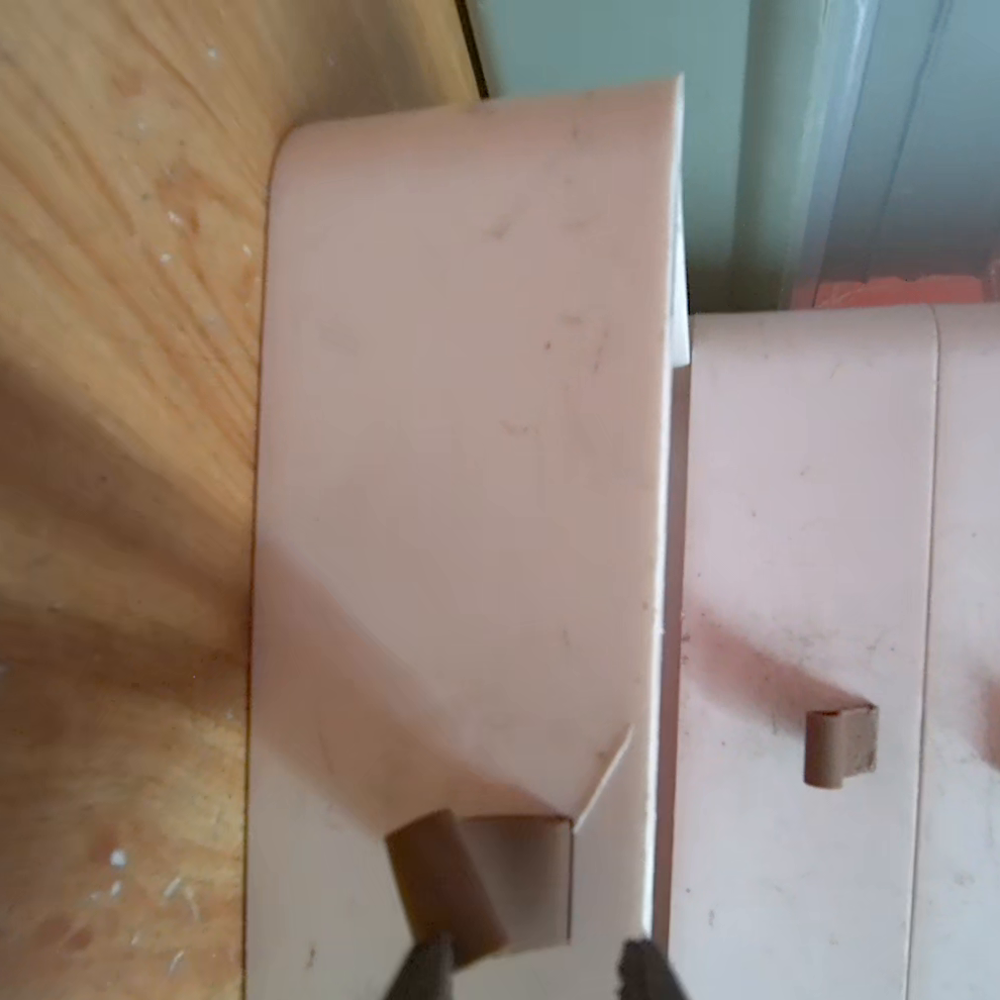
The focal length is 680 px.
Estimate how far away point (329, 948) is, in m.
0.125
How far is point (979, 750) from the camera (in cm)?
21.4
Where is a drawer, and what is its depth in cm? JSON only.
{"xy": [808, 507], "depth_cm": 22.4}
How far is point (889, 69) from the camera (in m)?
0.213
